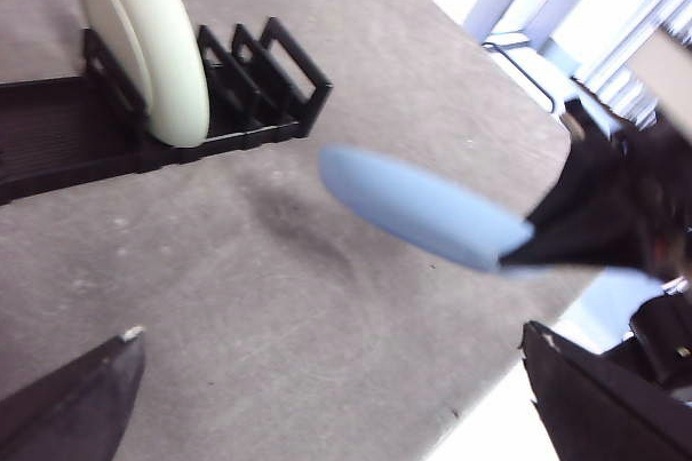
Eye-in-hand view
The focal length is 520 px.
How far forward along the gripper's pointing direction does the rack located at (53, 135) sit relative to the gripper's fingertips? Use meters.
0.352 m
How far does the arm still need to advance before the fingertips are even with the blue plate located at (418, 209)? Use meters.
0.272 m
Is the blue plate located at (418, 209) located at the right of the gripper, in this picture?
yes
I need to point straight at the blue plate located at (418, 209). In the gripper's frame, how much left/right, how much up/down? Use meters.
right by 0.063 m, down by 0.065 m
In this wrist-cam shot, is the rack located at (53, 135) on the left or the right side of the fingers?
left
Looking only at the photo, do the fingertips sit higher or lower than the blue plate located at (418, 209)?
lower
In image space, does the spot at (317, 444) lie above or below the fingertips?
below
